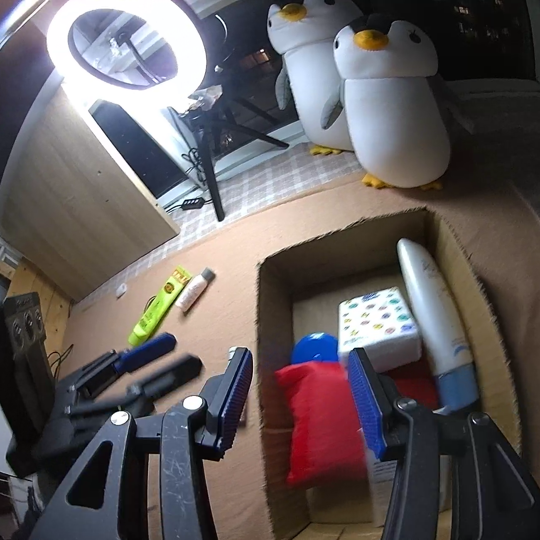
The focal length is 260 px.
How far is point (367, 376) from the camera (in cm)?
9.4
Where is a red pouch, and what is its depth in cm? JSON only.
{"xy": [323, 420], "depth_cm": 16.2}
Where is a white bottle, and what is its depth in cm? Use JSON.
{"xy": [435, 316], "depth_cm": 17.1}
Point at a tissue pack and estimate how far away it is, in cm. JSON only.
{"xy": [375, 328], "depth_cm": 16.6}
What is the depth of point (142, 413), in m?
0.12
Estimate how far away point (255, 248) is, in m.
0.34
